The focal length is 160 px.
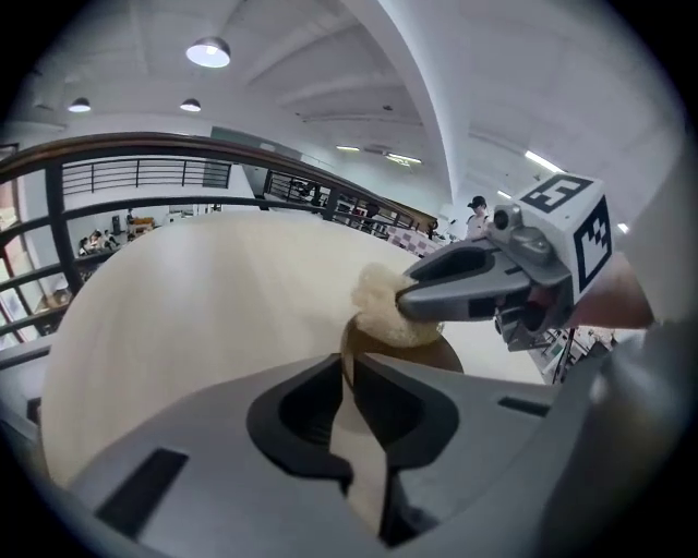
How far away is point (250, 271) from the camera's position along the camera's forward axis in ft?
0.765

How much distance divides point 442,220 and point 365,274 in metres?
5.802

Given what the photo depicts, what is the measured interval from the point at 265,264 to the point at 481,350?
17.49 inches

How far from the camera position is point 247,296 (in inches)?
7.50

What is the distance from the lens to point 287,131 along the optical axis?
138.15 inches

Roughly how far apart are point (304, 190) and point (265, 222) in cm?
462.8

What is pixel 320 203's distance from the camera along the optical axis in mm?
4104

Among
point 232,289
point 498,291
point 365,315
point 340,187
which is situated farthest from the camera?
point 340,187

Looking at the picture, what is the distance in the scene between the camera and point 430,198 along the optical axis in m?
4.695

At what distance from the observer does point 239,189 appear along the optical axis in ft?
10.152

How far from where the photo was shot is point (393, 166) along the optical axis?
4.729 metres

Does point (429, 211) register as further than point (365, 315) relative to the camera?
Yes

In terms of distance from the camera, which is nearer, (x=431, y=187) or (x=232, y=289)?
(x=232, y=289)

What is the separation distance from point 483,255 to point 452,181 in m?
4.089

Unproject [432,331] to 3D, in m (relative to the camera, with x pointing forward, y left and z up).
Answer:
(0.140, -0.080, -0.053)

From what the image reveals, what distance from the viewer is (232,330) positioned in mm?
145

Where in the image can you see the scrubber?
[378,302]

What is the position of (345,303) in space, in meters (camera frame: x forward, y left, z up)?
(0.255, 0.004, -0.043)
